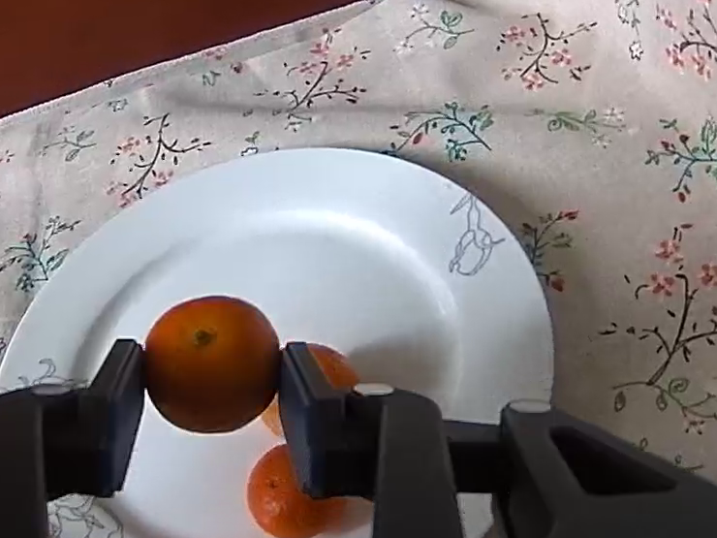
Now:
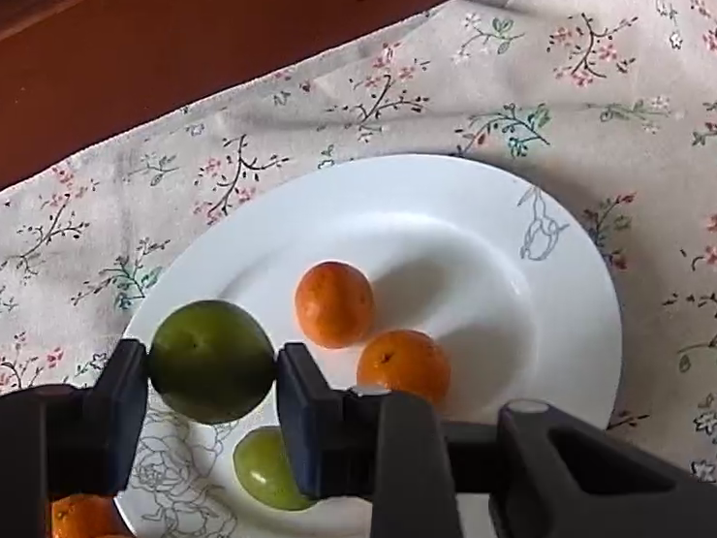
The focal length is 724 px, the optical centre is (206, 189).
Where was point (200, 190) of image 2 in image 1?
[115, 169]
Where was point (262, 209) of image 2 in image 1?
[179, 195]
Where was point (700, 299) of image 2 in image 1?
[641, 331]
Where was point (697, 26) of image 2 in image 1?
[660, 38]
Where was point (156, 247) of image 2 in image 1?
[65, 227]
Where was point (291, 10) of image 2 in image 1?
out of view
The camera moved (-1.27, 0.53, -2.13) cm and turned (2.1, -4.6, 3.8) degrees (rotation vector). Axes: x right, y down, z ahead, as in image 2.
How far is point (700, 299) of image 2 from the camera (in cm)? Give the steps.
Same point in image 1: (641, 331)
Lens distortion: too large to triangulate
Depth: about 21.9 cm
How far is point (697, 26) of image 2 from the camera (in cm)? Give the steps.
Same point in image 1: (660, 38)
Lens distortion: too large to triangulate
Depth: about 26.8 cm
